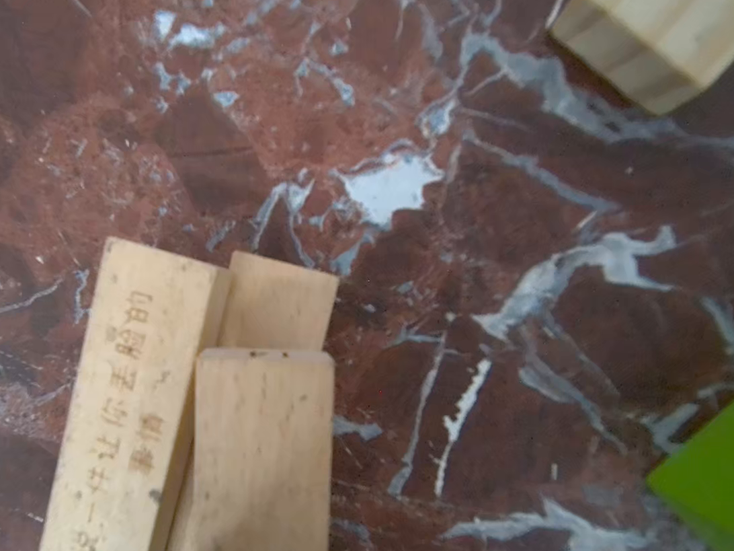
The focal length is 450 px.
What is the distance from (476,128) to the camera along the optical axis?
0.391 feet

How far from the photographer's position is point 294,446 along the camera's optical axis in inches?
3.08

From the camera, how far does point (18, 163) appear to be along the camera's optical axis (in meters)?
0.113

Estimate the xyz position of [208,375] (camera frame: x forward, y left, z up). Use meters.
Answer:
(0.076, 0.028, -0.017)

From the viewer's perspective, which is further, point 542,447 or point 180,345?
point 542,447

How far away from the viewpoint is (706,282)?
0.120 m

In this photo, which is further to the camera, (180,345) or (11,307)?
(11,307)

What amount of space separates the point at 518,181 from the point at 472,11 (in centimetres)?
3.8

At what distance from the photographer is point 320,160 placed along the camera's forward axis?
0.117 meters

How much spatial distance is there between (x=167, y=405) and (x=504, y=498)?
0.082m

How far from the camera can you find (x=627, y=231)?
120 mm

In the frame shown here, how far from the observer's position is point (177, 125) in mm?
116

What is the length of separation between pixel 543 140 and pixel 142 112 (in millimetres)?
98

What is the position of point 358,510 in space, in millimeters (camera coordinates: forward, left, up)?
(113, 2, -56)

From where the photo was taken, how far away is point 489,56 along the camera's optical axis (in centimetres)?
12.0

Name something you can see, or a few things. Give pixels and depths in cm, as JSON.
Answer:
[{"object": "plain bar", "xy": [279, 301], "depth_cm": 10.0}, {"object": "inscribed bar", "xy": [123, 423], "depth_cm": 8.3}]

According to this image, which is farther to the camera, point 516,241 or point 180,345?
point 516,241

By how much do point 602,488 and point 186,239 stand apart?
11.4cm
